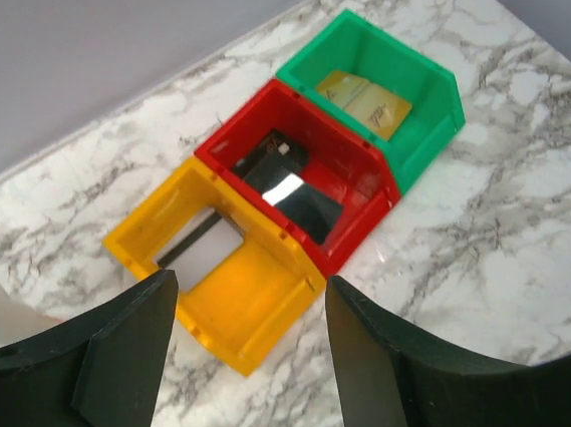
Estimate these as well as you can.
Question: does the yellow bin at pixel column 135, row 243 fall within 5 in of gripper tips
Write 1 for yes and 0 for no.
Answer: 0

